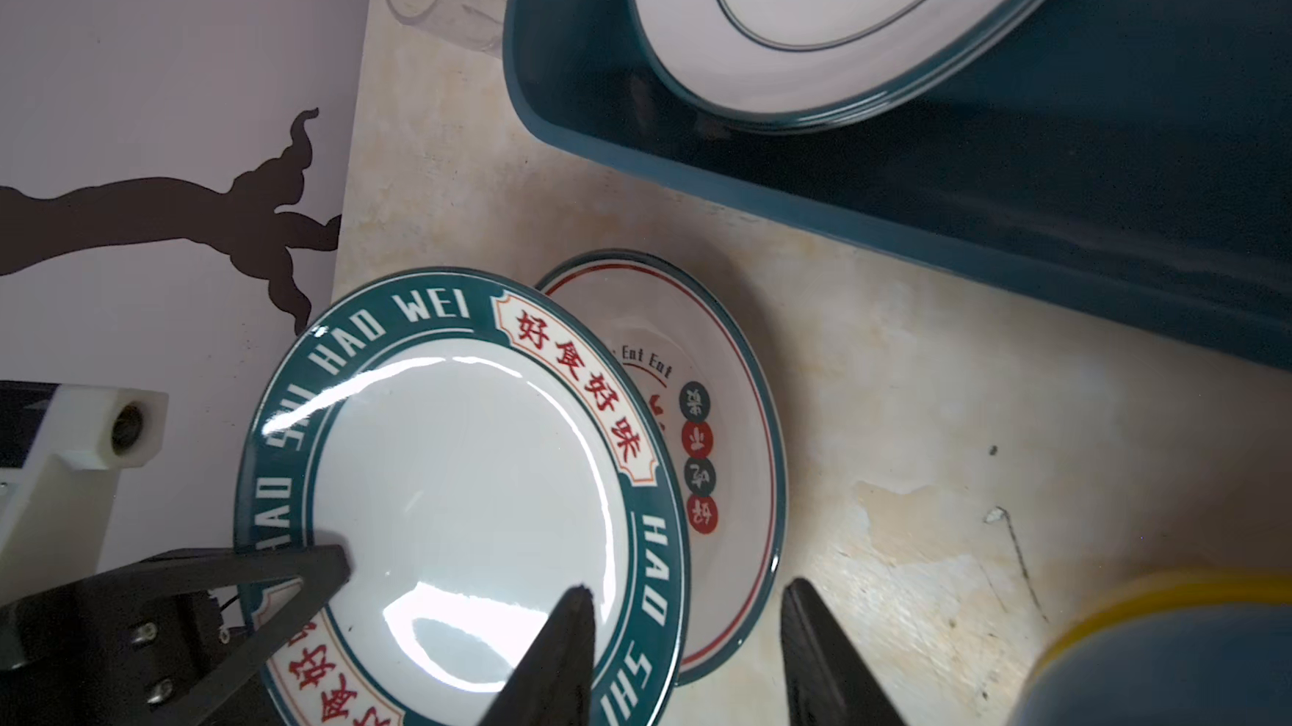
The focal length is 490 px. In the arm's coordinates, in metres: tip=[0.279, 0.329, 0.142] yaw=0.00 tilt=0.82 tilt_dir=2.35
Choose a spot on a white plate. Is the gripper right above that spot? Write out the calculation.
White plate: pixel (678, 343)
Where the gripper would land: (873, 484)
Offset right in the image ≈ -0.093 m
Offset up in the image ≈ 0.056 m
Image right, in the arm's axes = (cos(yaw), sin(yaw)) = (cos(0.00), sin(0.00)) = (1.000, 0.000)
Image up, in the arm's axes = (-sin(yaw), cos(yaw)) = (0.000, 1.000)
Move = offset right × image right + offset up × image up = -0.093 × (1.000, 0.000) + 0.056 × (0.000, 1.000) = (-0.093, 0.056) m
Goal = tip + move = (0.279, 0.329) + (-0.093, 0.056) = (0.186, 0.385) m
Distance to move = √((-0.093)² + 0.056²) = 0.109 m
Lined up (within 0.02 m)? 0.109 ≥ 0.02, so no
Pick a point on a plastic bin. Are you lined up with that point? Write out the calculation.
Plastic bin: pixel (1157, 169)
Where the gripper would land: (873, 484)
Offset right in the image ≈ 0.088 m
Offset up in the image ≈ 0.097 m
Image right, in the arm's axes = (cos(yaw), sin(yaw)) = (cos(0.00), sin(0.00)) = (1.000, 0.000)
Image up, in the arm's axes = (-sin(yaw), cos(yaw)) = (0.000, 1.000)
Move = offset right × image right + offset up × image up = 0.088 × (1.000, 0.000) + 0.097 × (0.000, 1.000) = (0.088, 0.097) m
Goal = tip + move = (0.279, 0.329) + (0.088, 0.097) = (0.367, 0.426) m
Distance to move = √(0.088² + 0.097²) = 0.131 m
Lined up (within 0.02 m)? 0.131 ≥ 0.02, so no
